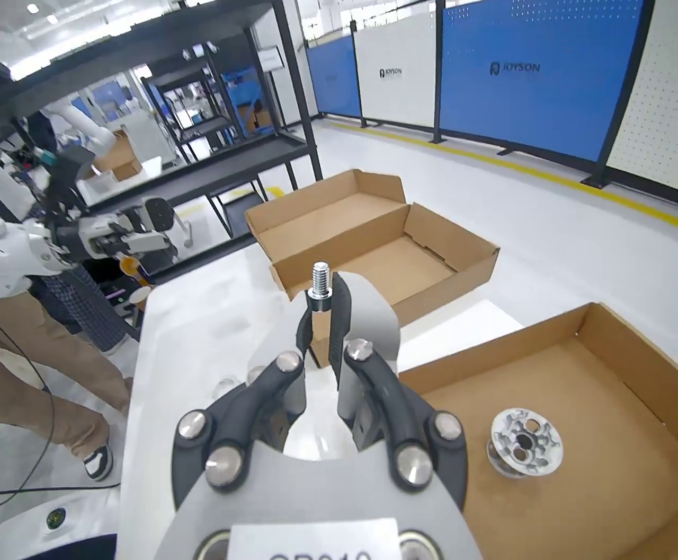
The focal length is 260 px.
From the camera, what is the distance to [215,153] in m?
0.887

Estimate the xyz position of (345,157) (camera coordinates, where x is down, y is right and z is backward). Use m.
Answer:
(-1.101, 0.179, -2.397)

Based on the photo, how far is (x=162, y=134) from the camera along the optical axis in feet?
9.364

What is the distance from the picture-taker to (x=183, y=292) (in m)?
0.575

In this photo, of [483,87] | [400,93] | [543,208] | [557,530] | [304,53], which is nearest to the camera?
[557,530]

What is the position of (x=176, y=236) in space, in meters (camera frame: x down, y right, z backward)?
(-0.278, -1.089, -1.859)

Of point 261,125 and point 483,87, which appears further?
point 261,125

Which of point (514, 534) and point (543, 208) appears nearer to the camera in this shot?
point (514, 534)

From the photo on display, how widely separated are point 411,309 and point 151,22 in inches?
28.73

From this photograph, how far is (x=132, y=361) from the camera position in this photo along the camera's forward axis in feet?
3.899

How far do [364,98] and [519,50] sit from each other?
5.949ft

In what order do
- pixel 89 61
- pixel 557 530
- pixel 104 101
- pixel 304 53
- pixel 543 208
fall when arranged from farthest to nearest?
pixel 304 53 > pixel 104 101 > pixel 543 208 > pixel 89 61 > pixel 557 530

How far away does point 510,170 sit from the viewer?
1684mm

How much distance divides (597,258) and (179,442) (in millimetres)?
1543

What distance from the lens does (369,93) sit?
2819 millimetres

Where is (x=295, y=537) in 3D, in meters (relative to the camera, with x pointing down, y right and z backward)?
(0.050, -0.006, -0.047)

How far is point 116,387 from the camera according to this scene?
90.3 centimetres

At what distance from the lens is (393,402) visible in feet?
0.231

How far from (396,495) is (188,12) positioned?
0.789 metres

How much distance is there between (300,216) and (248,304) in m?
0.288

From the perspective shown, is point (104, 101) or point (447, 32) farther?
point (104, 101)

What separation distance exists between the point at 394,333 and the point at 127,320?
172.3 cm

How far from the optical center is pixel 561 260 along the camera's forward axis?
105.5cm
